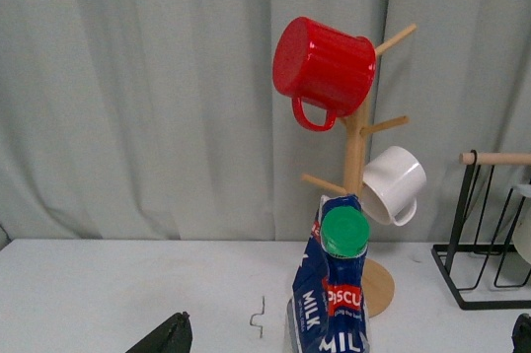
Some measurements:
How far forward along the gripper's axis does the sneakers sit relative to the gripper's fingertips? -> no sneakers in this image
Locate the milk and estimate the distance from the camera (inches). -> (329, 326), 10in
